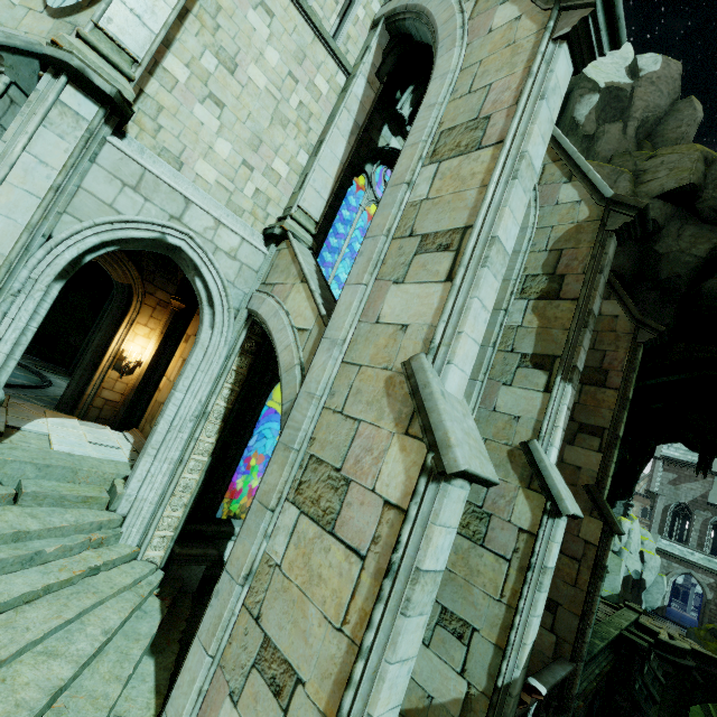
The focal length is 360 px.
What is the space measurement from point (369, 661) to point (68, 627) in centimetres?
453

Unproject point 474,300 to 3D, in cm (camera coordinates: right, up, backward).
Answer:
(136, 68, -420)

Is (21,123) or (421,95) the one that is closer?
(21,123)

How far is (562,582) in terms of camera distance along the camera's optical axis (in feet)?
34.4

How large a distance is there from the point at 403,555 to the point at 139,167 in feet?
23.9

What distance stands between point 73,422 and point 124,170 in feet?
24.8

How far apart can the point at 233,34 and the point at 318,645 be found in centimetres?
1047

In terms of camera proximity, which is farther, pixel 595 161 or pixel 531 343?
pixel 595 161

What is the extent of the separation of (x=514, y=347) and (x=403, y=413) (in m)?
5.05

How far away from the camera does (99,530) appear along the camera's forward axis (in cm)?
650

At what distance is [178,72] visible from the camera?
6.78 meters

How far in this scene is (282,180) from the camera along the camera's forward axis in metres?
8.52

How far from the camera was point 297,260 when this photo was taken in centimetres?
714

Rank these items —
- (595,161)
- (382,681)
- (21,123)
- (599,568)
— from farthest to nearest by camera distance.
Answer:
(595,161)
(599,568)
(21,123)
(382,681)

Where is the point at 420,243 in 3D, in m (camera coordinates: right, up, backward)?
(0.87, 1.60, -4.99)

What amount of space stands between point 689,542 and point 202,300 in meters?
52.6

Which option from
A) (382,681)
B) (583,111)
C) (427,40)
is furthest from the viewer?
(583,111)

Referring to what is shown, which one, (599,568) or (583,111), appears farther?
(583,111)

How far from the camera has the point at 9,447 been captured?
256 inches

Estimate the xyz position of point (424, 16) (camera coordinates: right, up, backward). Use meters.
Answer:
(1.44, 7.50, -7.85)

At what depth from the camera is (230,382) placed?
25.0ft

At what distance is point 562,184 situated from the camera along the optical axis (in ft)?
29.1

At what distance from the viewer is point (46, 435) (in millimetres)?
8508
